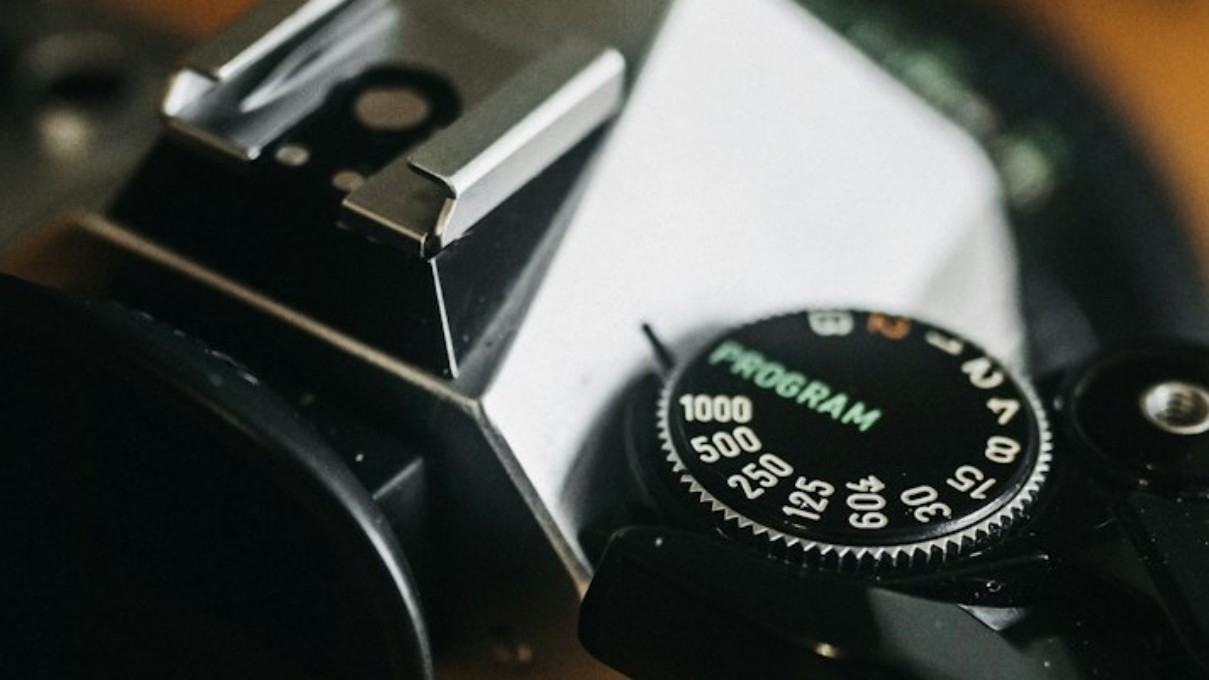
[request] Depth of the shutter speed dial at pixel (852,438) from the viewer (centimeters)?
[reply] ~22.7 cm.
[request] How long is the shutter speed dial at pixel (852,438) (centimeters)?
[reply] ~2.1 cm.
